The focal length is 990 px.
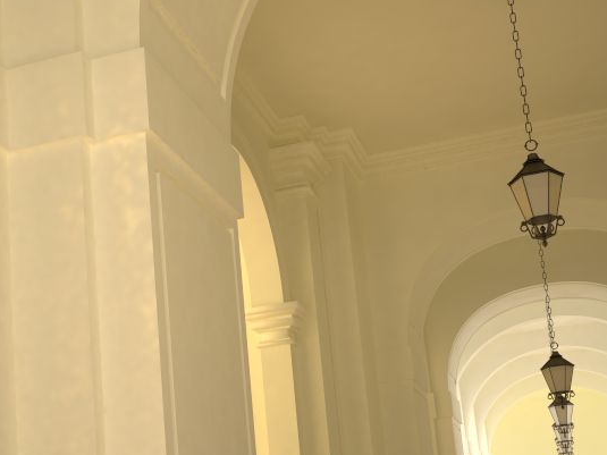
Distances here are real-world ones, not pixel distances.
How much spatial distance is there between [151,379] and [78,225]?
2.70ft

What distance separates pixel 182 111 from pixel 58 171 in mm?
835

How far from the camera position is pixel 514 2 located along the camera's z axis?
1023 cm

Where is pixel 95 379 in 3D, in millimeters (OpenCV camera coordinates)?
(-958, 698, 4487)

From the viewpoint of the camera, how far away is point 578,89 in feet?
40.3

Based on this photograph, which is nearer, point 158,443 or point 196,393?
point 158,443

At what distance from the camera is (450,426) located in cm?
1684

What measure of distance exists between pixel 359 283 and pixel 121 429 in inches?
324

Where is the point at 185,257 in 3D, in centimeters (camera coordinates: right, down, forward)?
(-61, 15, 510)

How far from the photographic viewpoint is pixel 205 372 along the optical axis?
5.09 meters

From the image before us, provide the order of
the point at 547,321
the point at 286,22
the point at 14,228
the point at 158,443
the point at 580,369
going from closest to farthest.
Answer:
the point at 158,443 < the point at 14,228 < the point at 286,22 < the point at 547,321 < the point at 580,369

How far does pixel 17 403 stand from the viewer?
452 cm

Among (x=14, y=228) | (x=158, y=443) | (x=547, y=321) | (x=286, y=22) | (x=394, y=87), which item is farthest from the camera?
(x=547, y=321)

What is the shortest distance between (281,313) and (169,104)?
611 centimetres

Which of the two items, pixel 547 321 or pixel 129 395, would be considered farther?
pixel 547 321

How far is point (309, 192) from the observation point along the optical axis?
11907mm

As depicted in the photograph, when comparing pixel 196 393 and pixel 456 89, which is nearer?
pixel 196 393

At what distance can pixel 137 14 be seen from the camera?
5.06 m

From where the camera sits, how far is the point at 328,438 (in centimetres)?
1099

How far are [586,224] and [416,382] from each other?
3.22m

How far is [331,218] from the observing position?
12557 mm

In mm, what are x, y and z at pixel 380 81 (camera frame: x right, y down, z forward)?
(843, -1599, 11507)

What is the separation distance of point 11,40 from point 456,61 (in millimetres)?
6969
